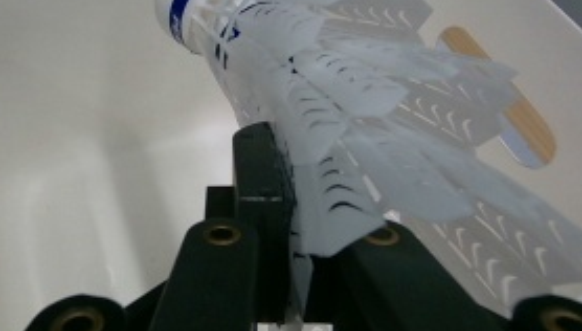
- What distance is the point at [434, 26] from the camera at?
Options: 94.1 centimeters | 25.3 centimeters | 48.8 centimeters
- 25.3 centimeters
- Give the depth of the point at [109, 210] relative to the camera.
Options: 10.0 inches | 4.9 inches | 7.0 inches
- 10.0 inches
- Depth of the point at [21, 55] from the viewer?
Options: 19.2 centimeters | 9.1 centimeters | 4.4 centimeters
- 19.2 centimeters
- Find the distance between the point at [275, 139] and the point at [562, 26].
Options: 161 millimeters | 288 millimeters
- 161 millimeters
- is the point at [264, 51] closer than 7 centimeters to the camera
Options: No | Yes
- No
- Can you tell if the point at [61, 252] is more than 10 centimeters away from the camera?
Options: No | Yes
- Yes
